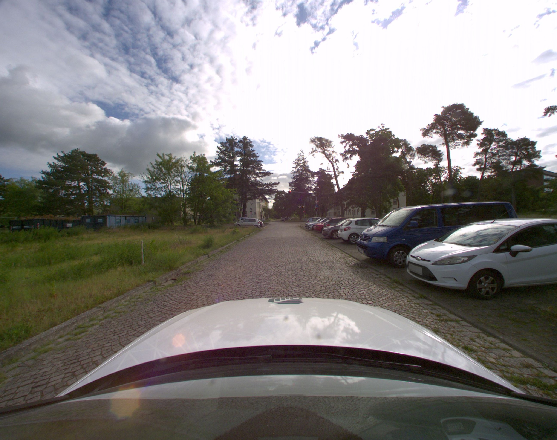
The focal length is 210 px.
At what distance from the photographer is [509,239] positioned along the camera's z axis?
5.00 m

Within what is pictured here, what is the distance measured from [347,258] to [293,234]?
10987 mm

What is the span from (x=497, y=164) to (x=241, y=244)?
6371cm

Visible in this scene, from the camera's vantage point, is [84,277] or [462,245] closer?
[462,245]

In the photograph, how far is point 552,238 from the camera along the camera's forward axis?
4.31m

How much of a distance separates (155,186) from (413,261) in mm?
31526

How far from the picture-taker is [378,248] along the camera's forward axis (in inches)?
257

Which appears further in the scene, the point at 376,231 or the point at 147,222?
the point at 147,222

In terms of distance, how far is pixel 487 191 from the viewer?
5049 centimetres

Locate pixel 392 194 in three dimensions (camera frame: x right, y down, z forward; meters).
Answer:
(20.56, -4.35, 38.73)

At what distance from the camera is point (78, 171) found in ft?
167

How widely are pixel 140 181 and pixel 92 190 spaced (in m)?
33.9

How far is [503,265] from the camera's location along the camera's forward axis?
4.06m

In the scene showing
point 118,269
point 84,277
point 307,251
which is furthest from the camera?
point 307,251

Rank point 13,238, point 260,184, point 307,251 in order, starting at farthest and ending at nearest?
point 260,184, point 13,238, point 307,251

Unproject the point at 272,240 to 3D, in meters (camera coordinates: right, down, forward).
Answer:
(-0.66, 1.42, 14.08)

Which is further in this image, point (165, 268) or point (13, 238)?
point (13, 238)

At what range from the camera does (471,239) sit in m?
4.70

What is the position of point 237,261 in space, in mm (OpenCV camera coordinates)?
(-1616, 1537, 7583)

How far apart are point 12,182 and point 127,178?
30908mm

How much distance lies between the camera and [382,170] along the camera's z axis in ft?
103

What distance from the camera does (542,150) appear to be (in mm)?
42296

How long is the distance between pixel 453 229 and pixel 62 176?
2676 inches
